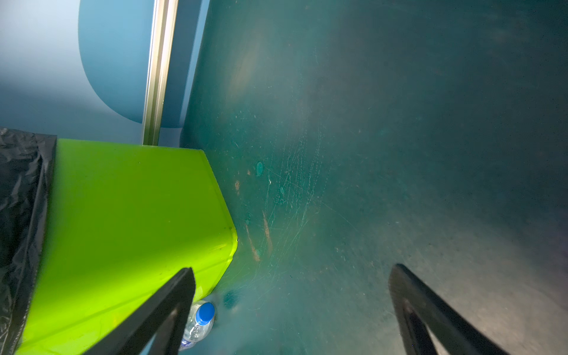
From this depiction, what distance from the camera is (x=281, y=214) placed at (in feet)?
0.834

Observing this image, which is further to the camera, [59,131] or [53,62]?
[59,131]

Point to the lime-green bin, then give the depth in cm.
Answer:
(129,227), 25.4 cm

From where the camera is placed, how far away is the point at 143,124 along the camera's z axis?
0.431 m

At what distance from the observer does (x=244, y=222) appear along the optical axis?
0.318 m

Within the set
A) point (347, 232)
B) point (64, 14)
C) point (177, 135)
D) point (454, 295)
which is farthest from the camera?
point (177, 135)

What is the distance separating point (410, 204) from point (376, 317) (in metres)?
0.096

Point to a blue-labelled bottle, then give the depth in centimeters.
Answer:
[201, 323], 35.6 centimeters

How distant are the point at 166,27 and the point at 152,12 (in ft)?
0.196

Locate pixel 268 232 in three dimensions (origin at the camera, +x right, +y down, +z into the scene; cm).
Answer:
(-2.1, 8.9, 27.3)

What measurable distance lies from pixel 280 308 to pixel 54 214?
11.08 inches

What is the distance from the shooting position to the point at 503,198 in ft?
0.379

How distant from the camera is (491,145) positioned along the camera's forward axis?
11.9cm

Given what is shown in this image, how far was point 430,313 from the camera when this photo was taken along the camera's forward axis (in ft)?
0.230

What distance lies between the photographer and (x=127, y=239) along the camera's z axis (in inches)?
9.64

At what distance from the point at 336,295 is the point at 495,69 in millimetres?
204

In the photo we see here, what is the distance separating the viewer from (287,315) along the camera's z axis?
0.814ft

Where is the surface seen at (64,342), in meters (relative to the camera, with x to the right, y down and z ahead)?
(-0.238, 0.183, 0.218)

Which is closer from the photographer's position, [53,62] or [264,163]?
[264,163]
